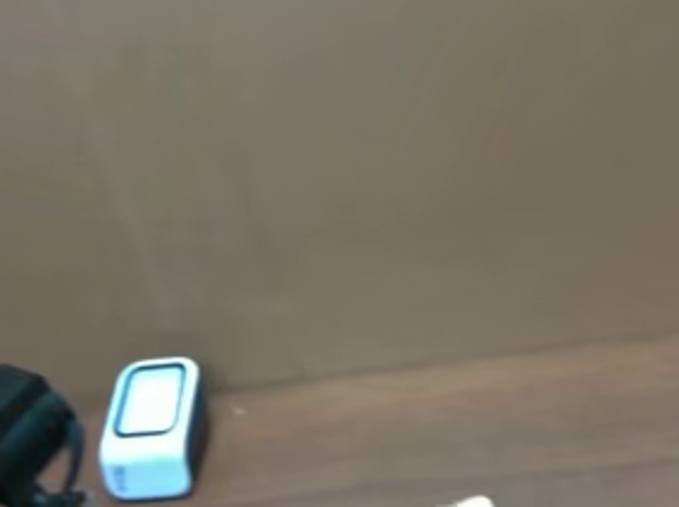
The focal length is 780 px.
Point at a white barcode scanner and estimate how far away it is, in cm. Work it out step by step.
Location: (156, 432)
Edge pixels: (154, 360), (154, 498)
Size in the image = 498 − 360 = 138 px
True size ≈ 14.1 cm
Distance from the camera = focal length × true size / size in the image = 780 × 14.1 / 138 = 79.7 cm
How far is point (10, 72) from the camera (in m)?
0.75
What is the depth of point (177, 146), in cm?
78.4
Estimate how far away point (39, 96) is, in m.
0.76
